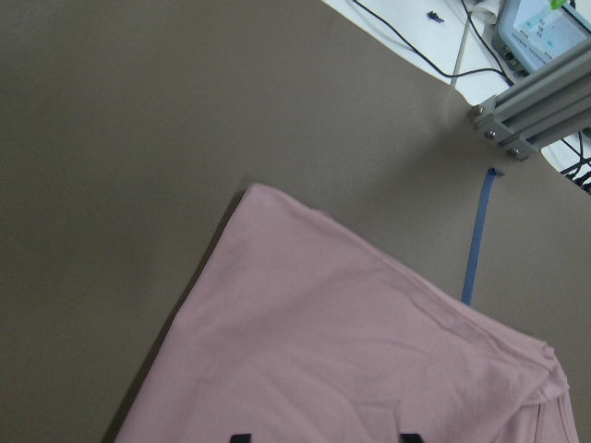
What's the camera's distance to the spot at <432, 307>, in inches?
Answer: I'd estimate 13.2 inches.
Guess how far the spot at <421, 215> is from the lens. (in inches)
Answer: Around 14.2 inches.
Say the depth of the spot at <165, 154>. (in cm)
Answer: 28.0 centimeters.
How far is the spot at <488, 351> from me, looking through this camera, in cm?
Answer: The camera is 34.7 centimeters from the spot at <488, 351>.
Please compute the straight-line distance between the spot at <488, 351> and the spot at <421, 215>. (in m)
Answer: I'd say 0.122 meters.
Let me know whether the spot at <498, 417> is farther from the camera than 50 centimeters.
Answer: No
